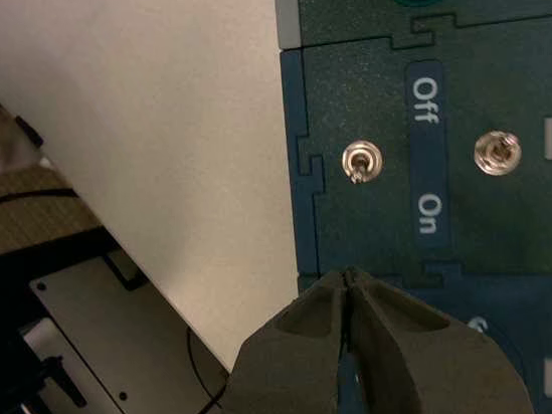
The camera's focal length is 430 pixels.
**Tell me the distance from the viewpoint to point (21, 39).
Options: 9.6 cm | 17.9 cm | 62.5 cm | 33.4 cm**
33.4 cm

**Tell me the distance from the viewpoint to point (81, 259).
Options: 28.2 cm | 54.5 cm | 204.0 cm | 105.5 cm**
54.5 cm

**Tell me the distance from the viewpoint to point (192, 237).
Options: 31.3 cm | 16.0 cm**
31.3 cm

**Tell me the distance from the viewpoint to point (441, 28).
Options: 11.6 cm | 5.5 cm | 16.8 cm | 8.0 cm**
16.8 cm

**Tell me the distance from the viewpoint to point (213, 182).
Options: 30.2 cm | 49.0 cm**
30.2 cm

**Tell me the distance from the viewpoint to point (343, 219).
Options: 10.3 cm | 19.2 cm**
19.2 cm

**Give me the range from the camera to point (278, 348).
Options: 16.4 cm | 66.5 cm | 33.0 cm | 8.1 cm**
8.1 cm

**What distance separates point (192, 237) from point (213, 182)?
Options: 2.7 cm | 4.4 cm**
4.4 cm

